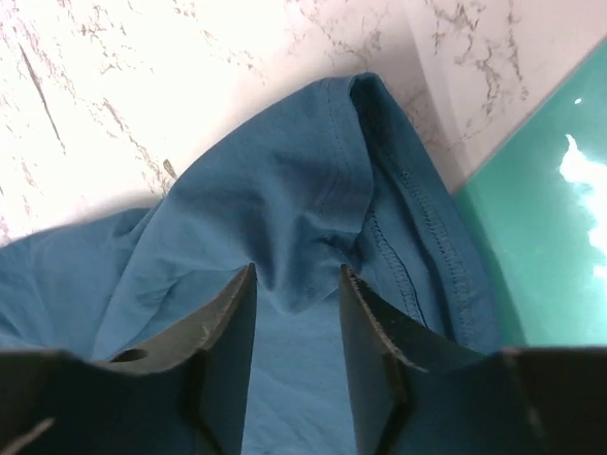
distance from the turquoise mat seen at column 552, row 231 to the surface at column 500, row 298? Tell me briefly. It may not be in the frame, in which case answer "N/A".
Roughly 3.9 centimeters in a straight line.

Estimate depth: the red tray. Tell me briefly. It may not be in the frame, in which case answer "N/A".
N/A

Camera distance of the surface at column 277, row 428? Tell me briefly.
The depth is 29.1 centimeters.

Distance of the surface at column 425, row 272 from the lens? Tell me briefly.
Around 18.9 centimeters.

